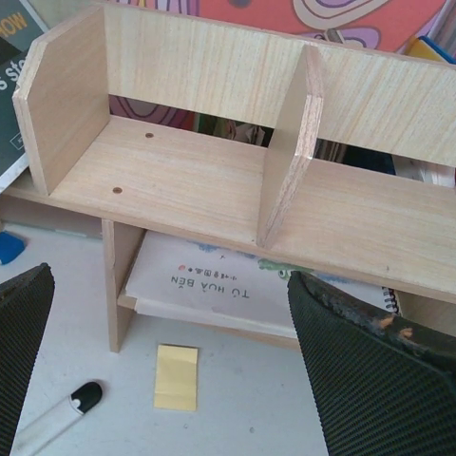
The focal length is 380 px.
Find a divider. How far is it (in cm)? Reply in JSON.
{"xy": [291, 151], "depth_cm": 24.8}
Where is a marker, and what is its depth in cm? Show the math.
Position in the image: (58, 418)
Opposite edges: (48, 411), (63, 431)
Span in pixels = √((63 − 48)² + (431 − 411)²) = 25 px
Physical span ≈ 2.7 cm
Depth = focal length × physical span ÷ span in pixels = 380 × 2.7 ÷ 25 = 41.0 cm
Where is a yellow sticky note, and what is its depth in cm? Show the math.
Position in the image: (177, 361)
Opposite edges: (174, 409), (179, 347)
Span in pixels = √((179 − 174)² + (409 − 347)²) = 62 px
Physical span ≈ 7.4 cm
Depth = focal length × physical span ÷ span in pixels = 380 × 7.4 ÷ 62 = 45.4 cm
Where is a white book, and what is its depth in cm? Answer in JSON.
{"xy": [187, 280], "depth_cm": 40.6}
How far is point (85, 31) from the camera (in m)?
0.310
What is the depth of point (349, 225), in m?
0.322
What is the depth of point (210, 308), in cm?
38.5
